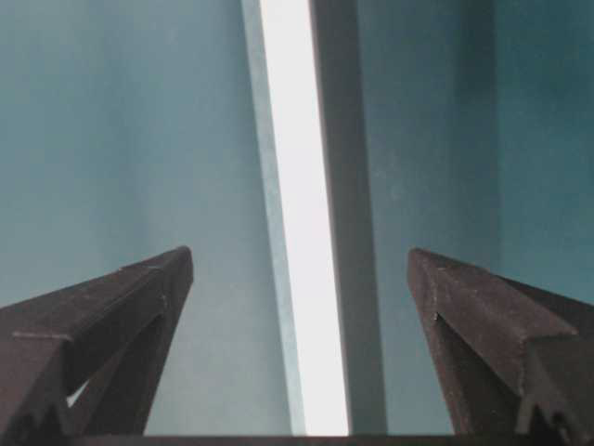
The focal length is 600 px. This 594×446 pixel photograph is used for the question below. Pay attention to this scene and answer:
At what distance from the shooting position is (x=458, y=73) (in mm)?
214

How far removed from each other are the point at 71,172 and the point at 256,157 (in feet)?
0.238

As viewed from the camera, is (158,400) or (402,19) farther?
(158,400)

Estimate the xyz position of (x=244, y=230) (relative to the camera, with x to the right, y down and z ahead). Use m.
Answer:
(-0.019, 0.000, 0.234)

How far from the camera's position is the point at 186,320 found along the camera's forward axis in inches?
9.65

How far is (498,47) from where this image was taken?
21.1 centimetres

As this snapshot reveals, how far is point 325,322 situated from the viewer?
0.777ft

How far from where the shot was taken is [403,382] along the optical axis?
0.804 ft

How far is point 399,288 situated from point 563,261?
6.2 cm

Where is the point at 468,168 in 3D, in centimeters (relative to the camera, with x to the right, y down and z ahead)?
(6.4, -2.3, 22.1)

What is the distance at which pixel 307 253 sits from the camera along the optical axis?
232 millimetres

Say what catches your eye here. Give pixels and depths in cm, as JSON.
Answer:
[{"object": "board", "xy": [302, 186], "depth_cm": 22.6}]

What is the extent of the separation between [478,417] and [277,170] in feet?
0.445

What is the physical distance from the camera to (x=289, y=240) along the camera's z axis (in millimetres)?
231

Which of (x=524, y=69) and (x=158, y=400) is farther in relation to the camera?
(x=158, y=400)

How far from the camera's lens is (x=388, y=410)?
249 millimetres

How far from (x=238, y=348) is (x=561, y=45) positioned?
165mm
